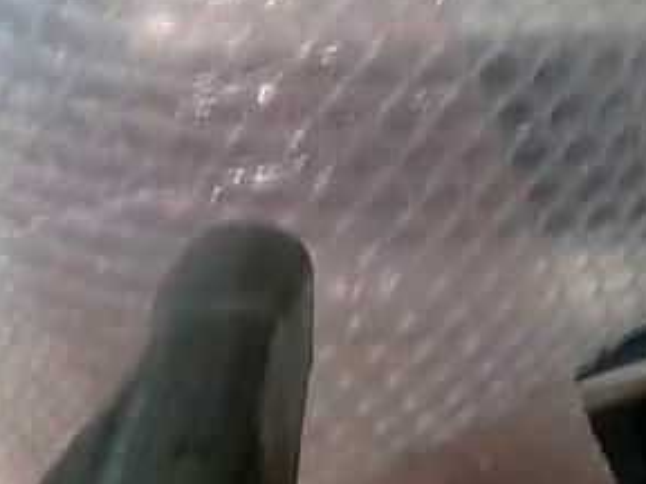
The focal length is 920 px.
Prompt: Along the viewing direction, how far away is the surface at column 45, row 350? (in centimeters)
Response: Close to 19.0 cm.

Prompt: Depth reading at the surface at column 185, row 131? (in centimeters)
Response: 14.0 cm, roughly.

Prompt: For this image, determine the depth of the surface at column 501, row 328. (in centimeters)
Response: Around 17.6 cm.

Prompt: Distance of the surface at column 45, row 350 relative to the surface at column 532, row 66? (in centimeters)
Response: I get 11.2 cm.

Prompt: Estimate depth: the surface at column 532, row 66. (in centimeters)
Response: That's 13.8 cm.

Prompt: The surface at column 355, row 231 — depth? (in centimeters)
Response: Depth: 15.3 cm.

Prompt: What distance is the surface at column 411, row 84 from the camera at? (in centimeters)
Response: Maybe 13.4 cm.

